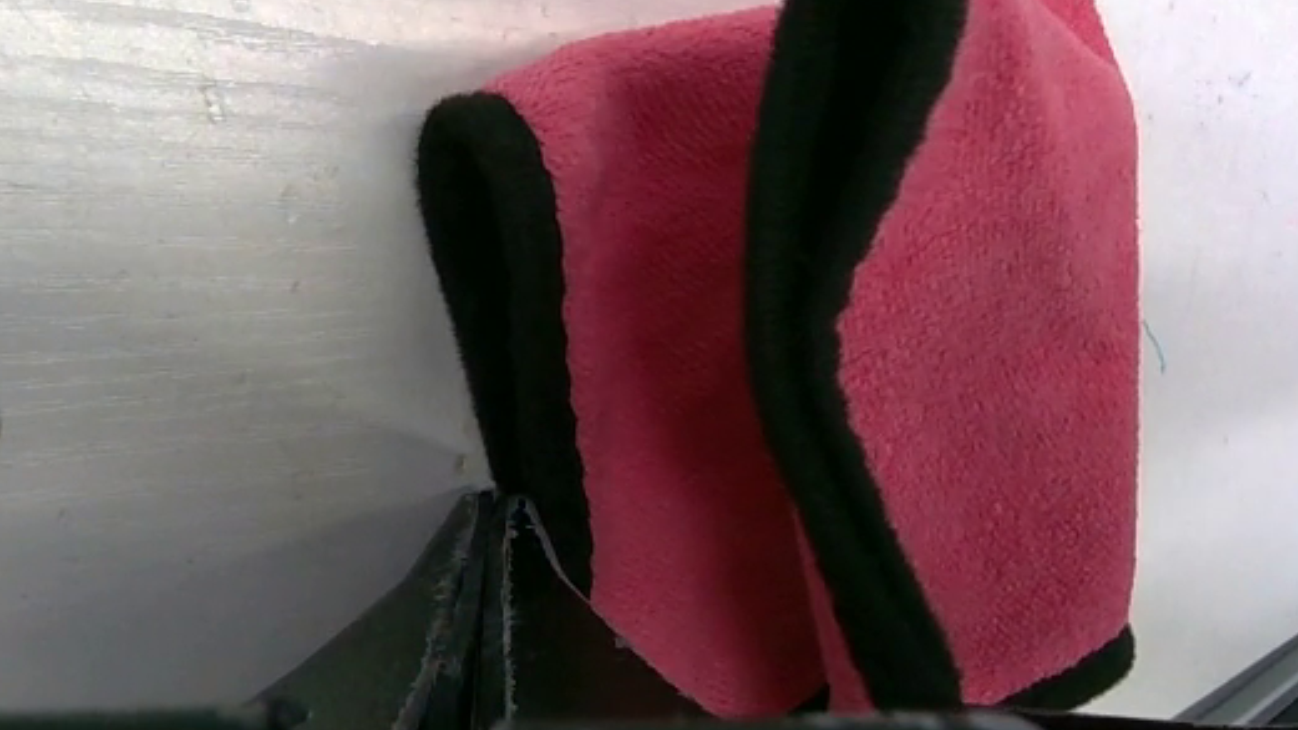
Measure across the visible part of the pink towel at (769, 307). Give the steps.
Real size ~ 10.1 cm
Edges: (453, 315), (1135, 298)
Size in the image = sqrt((1135 - 453)**2 + (315 - 298)**2) = 682 px
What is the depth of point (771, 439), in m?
0.12
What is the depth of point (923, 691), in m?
0.12
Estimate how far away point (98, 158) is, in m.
0.11
